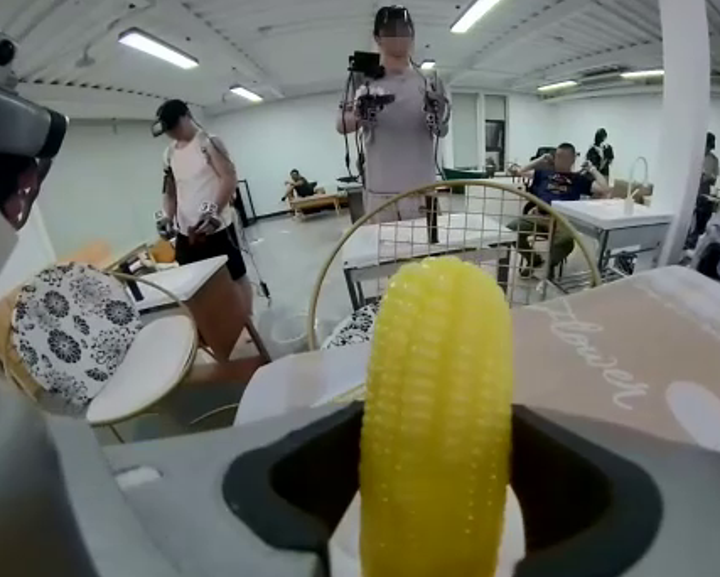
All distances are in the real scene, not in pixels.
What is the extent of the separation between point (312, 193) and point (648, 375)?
5565 millimetres

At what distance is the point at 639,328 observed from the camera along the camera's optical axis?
0.502 feet

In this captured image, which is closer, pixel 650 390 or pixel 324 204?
pixel 650 390

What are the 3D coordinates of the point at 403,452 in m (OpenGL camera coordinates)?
(0.013, -0.059, -0.081)

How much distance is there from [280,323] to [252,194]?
16.464ft

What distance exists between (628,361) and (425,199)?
841 millimetres

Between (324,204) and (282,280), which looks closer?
(282,280)

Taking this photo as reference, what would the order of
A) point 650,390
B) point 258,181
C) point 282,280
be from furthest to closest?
point 258,181, point 282,280, point 650,390

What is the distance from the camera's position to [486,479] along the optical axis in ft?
0.24

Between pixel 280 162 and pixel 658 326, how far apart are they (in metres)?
6.33

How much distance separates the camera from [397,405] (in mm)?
87

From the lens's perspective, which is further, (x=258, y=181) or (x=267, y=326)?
(x=258, y=181)

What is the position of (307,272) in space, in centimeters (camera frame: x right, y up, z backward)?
(-61.1, 18.3, -304.4)

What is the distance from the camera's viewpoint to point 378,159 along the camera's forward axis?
1.09 m

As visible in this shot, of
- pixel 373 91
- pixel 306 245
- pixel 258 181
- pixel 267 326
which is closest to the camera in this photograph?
pixel 373 91

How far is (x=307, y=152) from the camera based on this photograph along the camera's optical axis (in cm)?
530.6

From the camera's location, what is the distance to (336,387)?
20.3 cm

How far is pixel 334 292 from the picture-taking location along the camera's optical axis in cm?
255.5

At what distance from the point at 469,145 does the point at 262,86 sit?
4.32 meters

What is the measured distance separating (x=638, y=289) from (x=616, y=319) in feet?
0.30

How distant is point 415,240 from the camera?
1.00 meters

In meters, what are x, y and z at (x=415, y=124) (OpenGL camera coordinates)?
(0.208, 0.721, -0.976)

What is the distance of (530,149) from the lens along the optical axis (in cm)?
441.6
